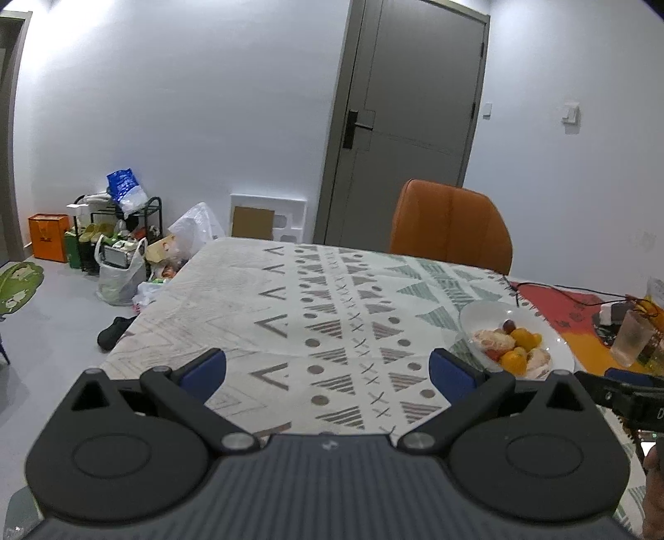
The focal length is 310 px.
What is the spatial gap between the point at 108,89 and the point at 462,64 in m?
2.240

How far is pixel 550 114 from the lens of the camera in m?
0.964

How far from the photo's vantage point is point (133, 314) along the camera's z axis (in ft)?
4.610

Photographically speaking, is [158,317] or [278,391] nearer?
[278,391]

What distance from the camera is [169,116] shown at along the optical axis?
147.3 centimetres

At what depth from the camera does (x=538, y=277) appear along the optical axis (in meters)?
1.113

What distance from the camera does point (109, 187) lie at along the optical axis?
1.418 m

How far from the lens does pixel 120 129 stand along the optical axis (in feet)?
4.769

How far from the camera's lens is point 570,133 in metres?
0.861

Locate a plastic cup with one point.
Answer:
(631, 339)

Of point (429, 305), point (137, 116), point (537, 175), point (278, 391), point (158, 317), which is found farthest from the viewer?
point (137, 116)

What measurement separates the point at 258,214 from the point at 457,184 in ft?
4.093

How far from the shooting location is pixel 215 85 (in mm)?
1427

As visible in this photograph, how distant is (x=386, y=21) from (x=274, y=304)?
1.804m

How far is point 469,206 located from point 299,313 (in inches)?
30.79

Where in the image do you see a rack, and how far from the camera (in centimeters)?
[156, 215], 169.1 centimeters

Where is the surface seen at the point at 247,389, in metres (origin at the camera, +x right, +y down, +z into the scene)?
(-0.082, 0.112, 0.287)

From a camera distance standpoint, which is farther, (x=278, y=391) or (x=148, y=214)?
(x=148, y=214)

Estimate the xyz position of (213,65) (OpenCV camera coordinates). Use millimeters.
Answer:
(-667, -1211, 1369)
